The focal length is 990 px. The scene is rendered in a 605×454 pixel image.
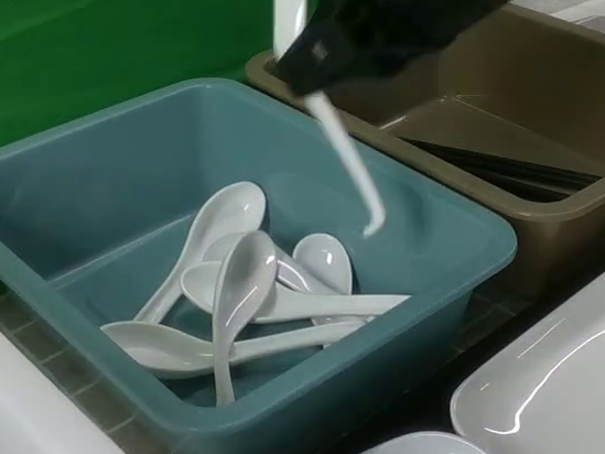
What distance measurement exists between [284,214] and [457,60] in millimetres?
252

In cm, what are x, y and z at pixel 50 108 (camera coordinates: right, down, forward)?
(-16.7, -7.9, 66.9)

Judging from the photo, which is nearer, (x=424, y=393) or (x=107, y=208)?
(x=424, y=393)

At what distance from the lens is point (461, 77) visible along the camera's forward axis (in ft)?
2.787

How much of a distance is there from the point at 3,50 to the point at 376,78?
27.3cm

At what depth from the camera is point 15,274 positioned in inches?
20.94

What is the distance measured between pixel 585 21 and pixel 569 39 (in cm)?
28.8

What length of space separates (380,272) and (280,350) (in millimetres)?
88

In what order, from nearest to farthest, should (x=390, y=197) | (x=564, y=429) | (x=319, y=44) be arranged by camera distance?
(x=319, y=44) < (x=564, y=429) < (x=390, y=197)

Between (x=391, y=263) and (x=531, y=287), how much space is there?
0.089 meters

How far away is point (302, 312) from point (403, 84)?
29.6 centimetres

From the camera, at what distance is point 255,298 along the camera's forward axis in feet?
2.020

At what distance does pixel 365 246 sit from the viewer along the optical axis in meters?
0.635

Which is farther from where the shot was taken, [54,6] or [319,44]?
[54,6]

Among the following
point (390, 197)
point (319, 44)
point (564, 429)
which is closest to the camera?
point (319, 44)

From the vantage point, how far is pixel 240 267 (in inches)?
24.32

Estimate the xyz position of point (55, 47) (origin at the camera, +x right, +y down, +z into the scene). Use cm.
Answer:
(-16.0, -11.6, 65.5)

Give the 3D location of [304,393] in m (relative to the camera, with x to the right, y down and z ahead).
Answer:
(0.001, 0.076, 0.450)

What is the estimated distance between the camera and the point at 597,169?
2.479 ft

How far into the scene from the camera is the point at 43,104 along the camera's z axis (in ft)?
2.181

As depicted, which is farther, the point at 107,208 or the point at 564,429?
the point at 107,208

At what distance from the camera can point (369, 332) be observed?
1.567ft

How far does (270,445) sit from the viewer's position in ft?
1.573
